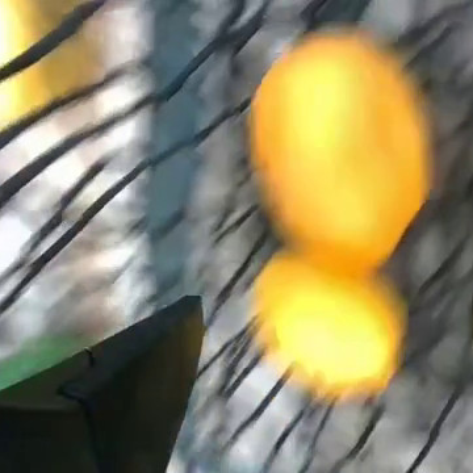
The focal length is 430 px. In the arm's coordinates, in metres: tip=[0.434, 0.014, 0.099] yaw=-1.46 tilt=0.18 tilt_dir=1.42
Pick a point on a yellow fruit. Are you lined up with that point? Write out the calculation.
Yellow fruit: pixel (329, 313)
Where the gripper would land: (349, 252)
Offset right in the picture ≈ -0.007 m
Offset up in the picture ≈ -0.024 m
Picture right, in the arm's axes = (cos(yaw), sin(yaw)) = (cos(-1.46), sin(-1.46)) = (0.111, -0.994)
Picture up, in the arm's axes = (-sin(yaw), cos(yaw)) = (0.994, 0.111)
Move = offset right × picture right + offset up × picture up = -0.007 × (0.111, -0.994) + (-0.024) × (0.994, 0.111) = (-0.025, 0.004) m
New position = tip + move = (0.434, 0.014) + (-0.025, 0.004) = (0.409, 0.018) m
Distance to move = √((-0.025)² + 0.004²) = 0.025 m
Lined up (within 0.02 m)? 0.025 ≥ 0.02, so no
